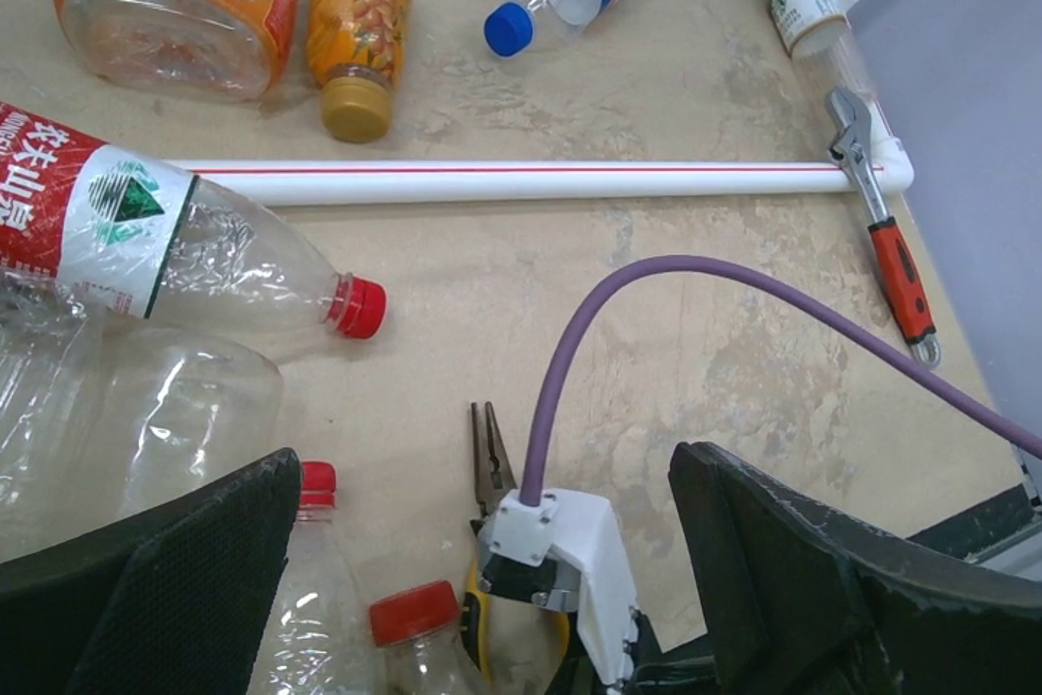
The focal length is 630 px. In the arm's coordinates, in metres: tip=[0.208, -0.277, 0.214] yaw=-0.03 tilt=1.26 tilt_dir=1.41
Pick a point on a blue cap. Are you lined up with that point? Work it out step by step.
Blue cap: pixel (505, 35)
Going straight down, the gripper lands at: (359, 534)
Gap right in the image ≈ 0.054 m
Gap up in the image ≈ 0.324 m
Image right, in the arm's axes = (cos(yaw), sin(yaw)) = (cos(-0.03), sin(-0.03)) = (1.000, -0.030)
Image up, in the arm's axes = (-sin(yaw), cos(yaw)) = (0.030, 1.000)
Move = gap right × image right + gap up × image up = 0.054 × (1.000, -0.030) + 0.324 × (0.030, 1.000) = (0.064, 0.322) m
Target = tip + move = (0.208, -0.277) + (0.064, 0.322) = (0.272, 0.045) m
Distance to move = √(0.064² + 0.322²) = 0.328 m
Lined up (within 0.02 m)? 0.328 ≥ 0.02, so no
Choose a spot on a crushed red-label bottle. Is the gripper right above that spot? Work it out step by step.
Crushed red-label bottle: pixel (41, 201)
Going straight down, the gripper lands at: (359, 534)
Gap right in the image ≈ -0.149 m
Gap up in the image ≈ 0.113 m
Image right, in the arm's axes = (cos(yaw), sin(yaw)) = (cos(-0.03), sin(-0.03)) = (1.000, -0.030)
Image up, in the arm's axes = (-sin(yaw), cos(yaw)) = (0.030, 1.000)
Move = gap right × image right + gap up × image up = -0.149 × (1.000, -0.030) + 0.113 × (0.030, 1.000) = (-0.146, 0.117) m
Target = tip + move = (0.208, -0.277) + (-0.146, 0.117) = (0.062, -0.160) m
Distance to move = √((-0.146)² + 0.117²) = 0.187 m
Lined up (within 0.02 m)? 0.187 ≥ 0.02, so no
